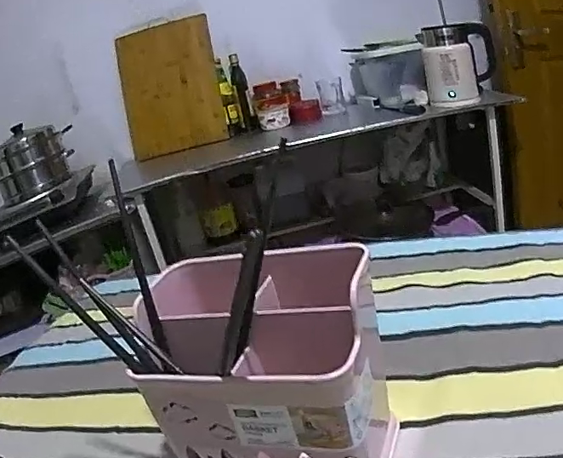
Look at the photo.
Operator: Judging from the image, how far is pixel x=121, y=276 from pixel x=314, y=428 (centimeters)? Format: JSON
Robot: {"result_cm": 118}
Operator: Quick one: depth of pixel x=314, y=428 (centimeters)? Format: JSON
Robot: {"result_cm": 27}
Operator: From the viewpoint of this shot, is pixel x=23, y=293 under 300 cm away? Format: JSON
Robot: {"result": true}
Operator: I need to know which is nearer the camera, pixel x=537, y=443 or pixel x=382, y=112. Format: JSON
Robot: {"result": "pixel x=537, y=443"}
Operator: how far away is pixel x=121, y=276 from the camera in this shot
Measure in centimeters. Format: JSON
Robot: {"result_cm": 137}
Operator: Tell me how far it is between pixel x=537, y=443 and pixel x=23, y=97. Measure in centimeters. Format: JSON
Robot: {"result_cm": 181}
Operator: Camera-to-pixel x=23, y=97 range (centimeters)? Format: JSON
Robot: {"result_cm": 163}
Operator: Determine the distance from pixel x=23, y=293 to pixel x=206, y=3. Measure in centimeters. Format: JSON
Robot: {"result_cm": 108}
